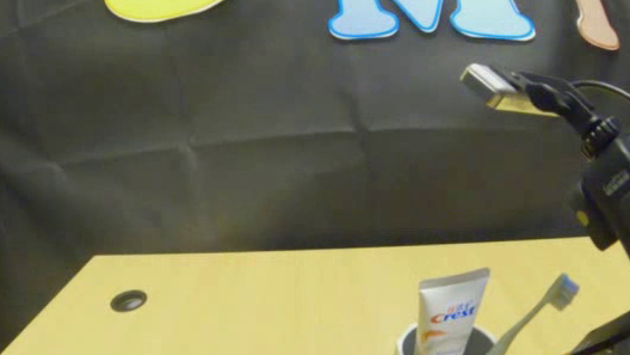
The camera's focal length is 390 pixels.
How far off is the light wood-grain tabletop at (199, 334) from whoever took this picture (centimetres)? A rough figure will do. roughly 39 cm
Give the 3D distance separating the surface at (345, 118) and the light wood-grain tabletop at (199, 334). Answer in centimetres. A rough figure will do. roughly 49 cm
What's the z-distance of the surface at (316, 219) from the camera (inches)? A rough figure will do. roughly 28 in
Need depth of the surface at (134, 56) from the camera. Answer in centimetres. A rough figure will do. roughly 64 cm
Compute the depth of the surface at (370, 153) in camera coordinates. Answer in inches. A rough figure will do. roughly 28 in
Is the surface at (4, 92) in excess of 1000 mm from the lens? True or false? false
